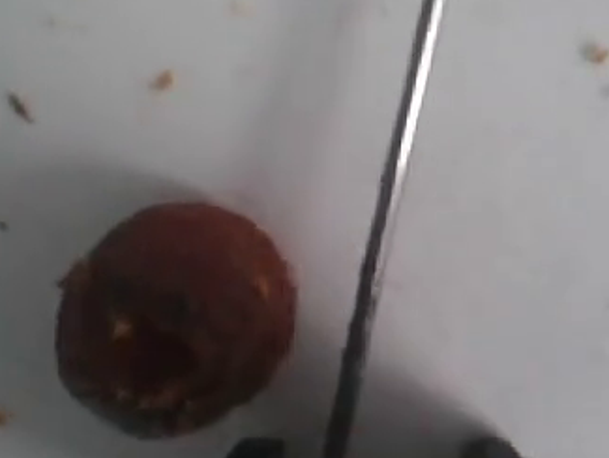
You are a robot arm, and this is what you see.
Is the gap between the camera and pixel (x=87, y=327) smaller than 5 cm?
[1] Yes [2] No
2
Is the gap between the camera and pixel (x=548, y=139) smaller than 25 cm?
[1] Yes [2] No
1
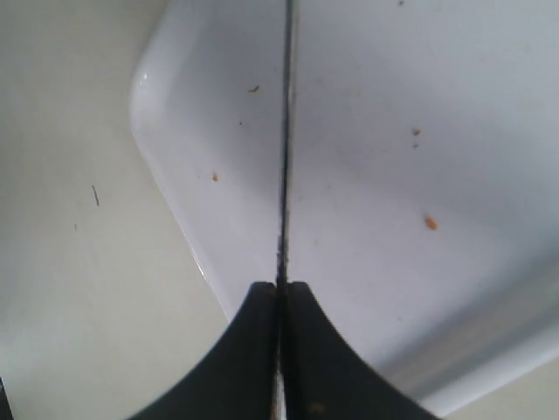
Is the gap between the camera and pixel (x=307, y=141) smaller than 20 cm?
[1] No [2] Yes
2
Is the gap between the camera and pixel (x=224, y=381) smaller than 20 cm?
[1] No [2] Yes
2
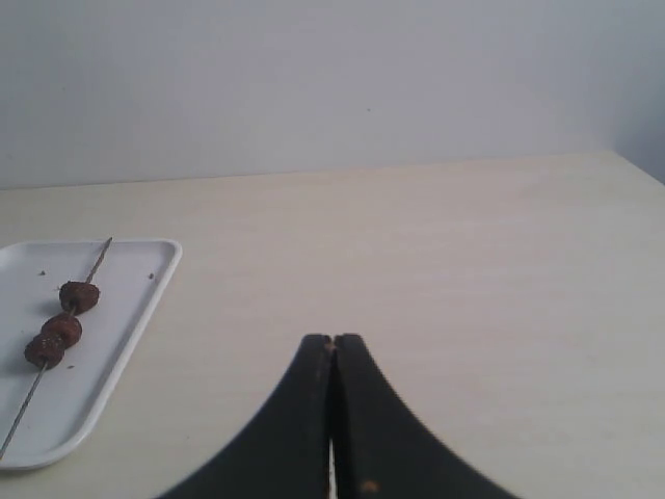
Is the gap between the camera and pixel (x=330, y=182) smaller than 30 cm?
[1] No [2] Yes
1
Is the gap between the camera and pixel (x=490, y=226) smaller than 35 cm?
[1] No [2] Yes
1
